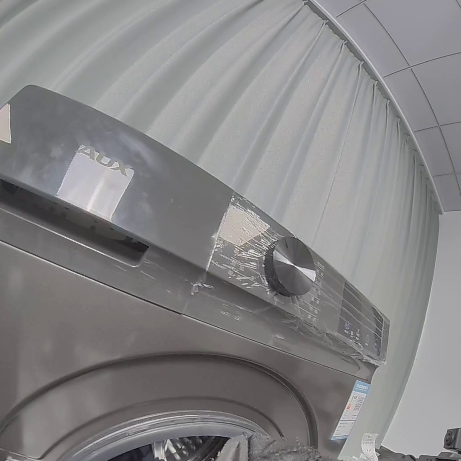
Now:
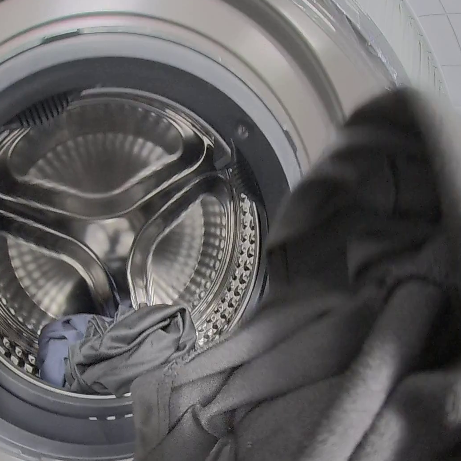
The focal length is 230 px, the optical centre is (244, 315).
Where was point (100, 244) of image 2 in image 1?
hidden
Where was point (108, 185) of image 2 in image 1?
hidden
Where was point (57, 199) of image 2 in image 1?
hidden
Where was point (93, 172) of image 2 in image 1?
hidden
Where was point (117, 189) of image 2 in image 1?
hidden
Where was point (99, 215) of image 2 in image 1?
hidden
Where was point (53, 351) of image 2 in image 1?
out of view
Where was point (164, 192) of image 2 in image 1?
hidden
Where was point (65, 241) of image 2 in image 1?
hidden
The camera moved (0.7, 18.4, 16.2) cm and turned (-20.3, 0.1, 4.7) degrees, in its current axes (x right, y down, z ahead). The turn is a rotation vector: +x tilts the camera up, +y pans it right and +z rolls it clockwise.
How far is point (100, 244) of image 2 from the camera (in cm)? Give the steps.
In image 1: hidden, so can't triangulate
Estimated depth ≈ 33.7 cm
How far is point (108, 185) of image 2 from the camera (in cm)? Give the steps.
In image 1: hidden, so can't triangulate
Estimated depth ≈ 30.4 cm
